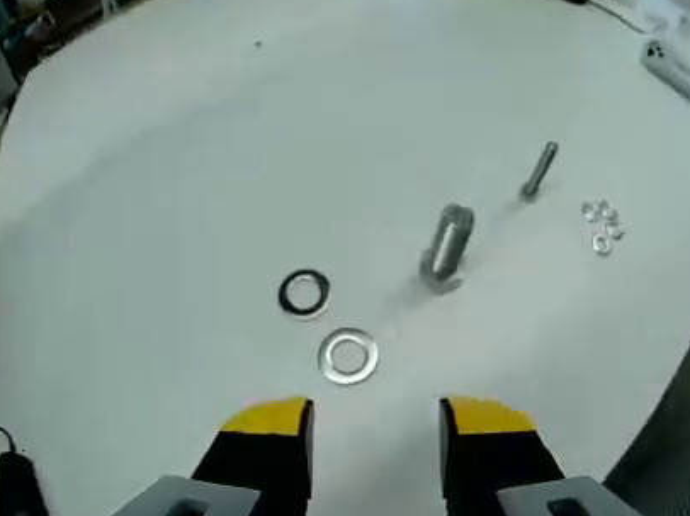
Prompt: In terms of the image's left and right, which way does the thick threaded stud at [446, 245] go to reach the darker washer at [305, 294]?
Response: left

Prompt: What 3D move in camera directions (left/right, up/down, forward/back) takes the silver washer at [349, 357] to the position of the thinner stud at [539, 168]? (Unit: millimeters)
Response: right 141 millimeters / up 128 millimeters / forward 30 millimeters

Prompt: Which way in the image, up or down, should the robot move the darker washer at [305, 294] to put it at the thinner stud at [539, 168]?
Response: up

